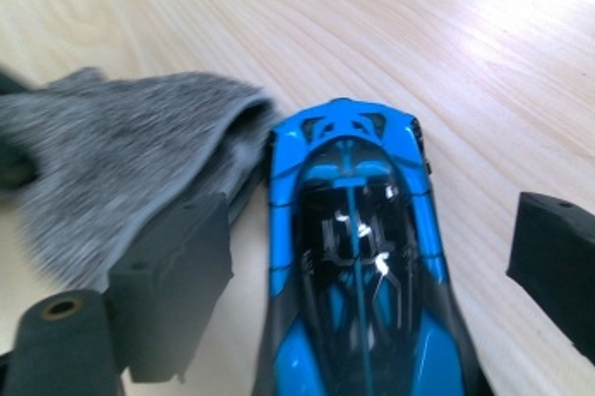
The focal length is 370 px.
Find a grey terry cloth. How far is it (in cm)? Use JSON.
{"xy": [134, 143], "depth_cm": 14.8}
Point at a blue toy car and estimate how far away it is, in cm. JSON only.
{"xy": [366, 333], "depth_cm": 10.8}
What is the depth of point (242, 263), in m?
0.156
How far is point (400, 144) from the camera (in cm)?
15.4
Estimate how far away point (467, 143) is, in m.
0.182
